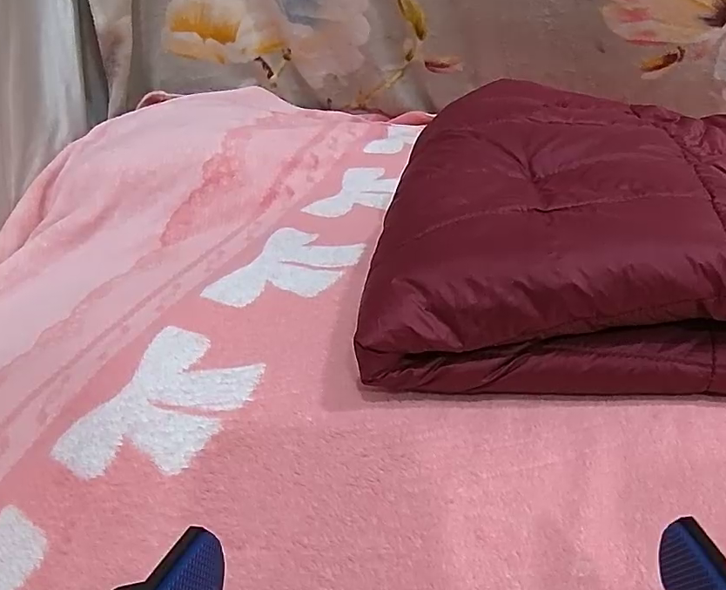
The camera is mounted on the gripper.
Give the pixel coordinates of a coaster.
No coaster in view, so I can't say.
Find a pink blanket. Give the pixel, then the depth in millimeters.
[439, 483], 181 mm
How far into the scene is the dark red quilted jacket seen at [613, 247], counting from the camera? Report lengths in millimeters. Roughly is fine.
around 194 mm
